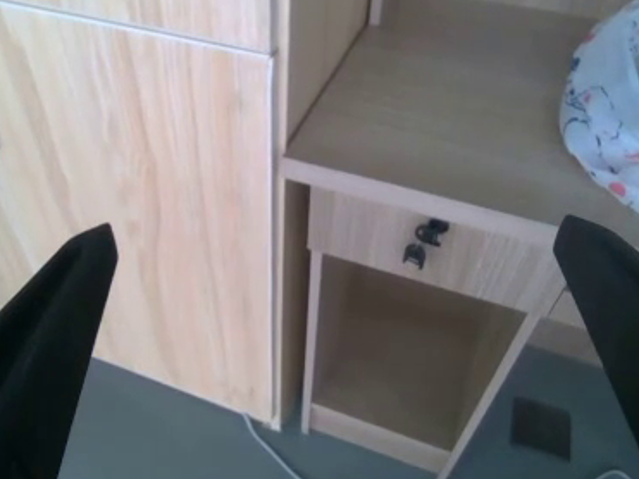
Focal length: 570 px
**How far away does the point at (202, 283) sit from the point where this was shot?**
Maybe 31 inches.

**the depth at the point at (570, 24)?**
Maybe 33 inches.

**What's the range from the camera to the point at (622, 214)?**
It's about 23 inches away.

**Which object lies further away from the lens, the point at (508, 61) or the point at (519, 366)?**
Looks like the point at (519, 366).

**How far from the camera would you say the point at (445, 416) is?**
That's 39 inches.

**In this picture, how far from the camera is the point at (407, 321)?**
Maybe 44 inches.

